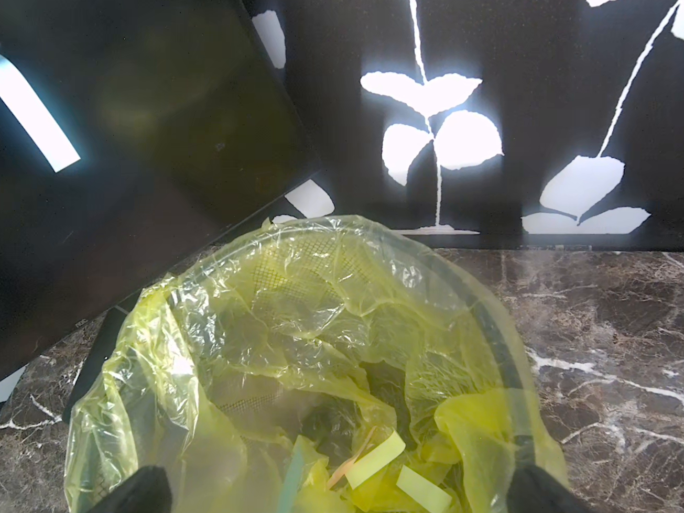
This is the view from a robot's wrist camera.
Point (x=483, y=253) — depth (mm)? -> Roughly 498 millimetres.
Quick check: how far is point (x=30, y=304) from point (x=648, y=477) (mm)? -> Estimated: 612 millimetres.
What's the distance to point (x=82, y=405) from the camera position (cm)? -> The camera is 19.5 centimetres from point (x=82, y=405).
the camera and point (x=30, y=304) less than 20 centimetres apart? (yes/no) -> no
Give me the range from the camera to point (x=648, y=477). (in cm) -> About 32.7 centimetres.
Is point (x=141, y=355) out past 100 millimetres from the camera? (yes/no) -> yes
